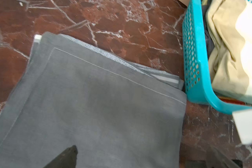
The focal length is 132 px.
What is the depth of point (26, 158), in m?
0.183
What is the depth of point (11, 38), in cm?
23.3
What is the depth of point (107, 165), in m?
0.203
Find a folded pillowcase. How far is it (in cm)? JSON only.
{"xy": [85, 95], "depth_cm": 23.0}
